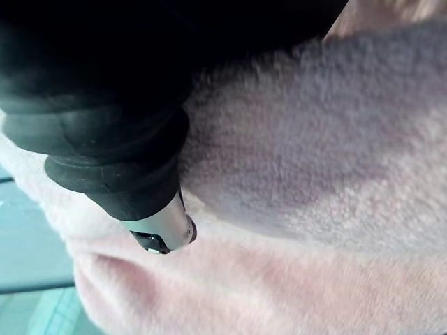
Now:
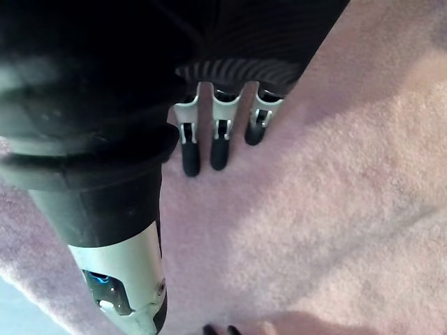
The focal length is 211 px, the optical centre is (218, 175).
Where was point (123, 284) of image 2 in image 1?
on the gripper
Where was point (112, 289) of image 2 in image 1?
on the gripper
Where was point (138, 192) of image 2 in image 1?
on the gripper
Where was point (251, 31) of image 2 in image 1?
on the gripper
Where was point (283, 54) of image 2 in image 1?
on the gripper
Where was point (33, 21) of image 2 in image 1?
on the gripper
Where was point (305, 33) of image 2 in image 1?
on the gripper
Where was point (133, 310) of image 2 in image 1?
on the gripper
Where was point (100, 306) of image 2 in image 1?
on the gripper
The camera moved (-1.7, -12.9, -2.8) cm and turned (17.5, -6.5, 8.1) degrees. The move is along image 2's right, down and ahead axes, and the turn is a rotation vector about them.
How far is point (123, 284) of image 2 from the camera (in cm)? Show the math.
Same point in image 1: it moves with the camera, so can't triangulate
Depth ≈ 8.4 cm
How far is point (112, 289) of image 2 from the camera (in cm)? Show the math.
Same point in image 1: it moves with the camera, so can't triangulate
Depth ≈ 8.4 cm
